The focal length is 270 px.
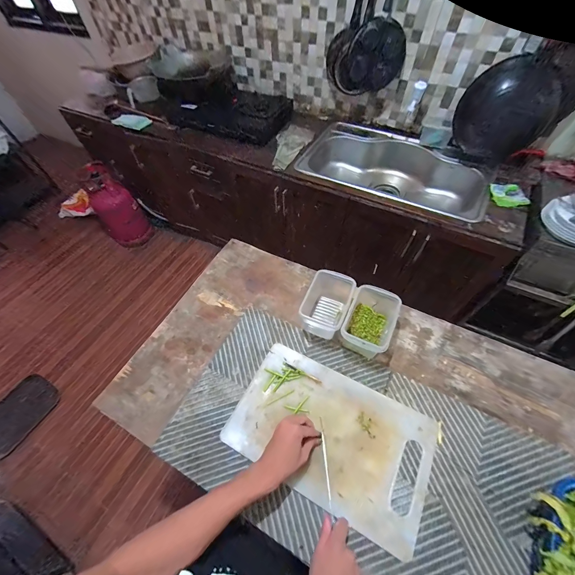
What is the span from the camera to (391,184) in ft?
4.980

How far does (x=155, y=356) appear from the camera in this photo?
2.199ft

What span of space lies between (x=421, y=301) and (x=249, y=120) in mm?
1393

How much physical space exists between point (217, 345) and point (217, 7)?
1.881 metres

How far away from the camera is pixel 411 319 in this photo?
720 millimetres

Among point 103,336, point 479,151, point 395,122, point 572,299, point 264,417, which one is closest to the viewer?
point 264,417

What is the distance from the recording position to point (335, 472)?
0.517 meters

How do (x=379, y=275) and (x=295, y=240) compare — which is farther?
(x=295, y=240)

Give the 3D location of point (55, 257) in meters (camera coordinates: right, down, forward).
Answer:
(-1.750, -0.222, 1.980)

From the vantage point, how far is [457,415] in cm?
57.0

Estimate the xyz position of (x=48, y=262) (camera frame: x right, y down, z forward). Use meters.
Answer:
(-1.788, -0.180, 1.960)

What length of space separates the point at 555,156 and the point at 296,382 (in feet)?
4.956

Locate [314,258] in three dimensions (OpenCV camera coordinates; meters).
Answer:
(0.136, -0.146, 1.405)

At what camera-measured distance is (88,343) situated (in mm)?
1659

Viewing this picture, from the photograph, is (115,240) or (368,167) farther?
(115,240)

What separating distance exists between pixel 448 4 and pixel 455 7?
0.114 ft

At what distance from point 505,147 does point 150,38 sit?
2.308 m

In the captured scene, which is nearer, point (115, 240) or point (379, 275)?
point (379, 275)

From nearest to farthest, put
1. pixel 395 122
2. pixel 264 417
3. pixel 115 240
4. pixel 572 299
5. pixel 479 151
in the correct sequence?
pixel 264 417
pixel 572 299
pixel 479 151
pixel 395 122
pixel 115 240

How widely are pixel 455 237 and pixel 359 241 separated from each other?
1.230 ft

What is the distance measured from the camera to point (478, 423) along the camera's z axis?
1.828ft

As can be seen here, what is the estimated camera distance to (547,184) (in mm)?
1136

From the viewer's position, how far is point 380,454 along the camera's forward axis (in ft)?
1.733
